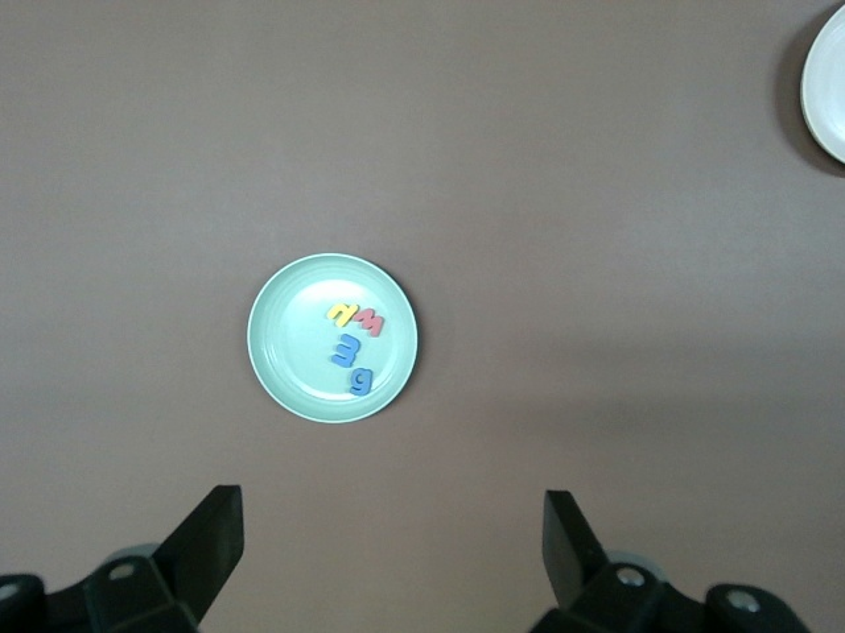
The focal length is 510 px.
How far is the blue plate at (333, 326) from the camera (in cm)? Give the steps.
Physical size ~ 19.7 cm
Edge pixels: (272, 277), (392, 398)
Size in pixels = sqrt((392 - 272)**2 + (398 - 277)**2) = 170 px
Depth = focal length * physical size / size in pixels = 510 * 19.7 / 170 = 59.1 cm
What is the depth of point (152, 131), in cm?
60.3
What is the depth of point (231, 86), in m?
0.595
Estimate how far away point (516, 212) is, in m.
0.598
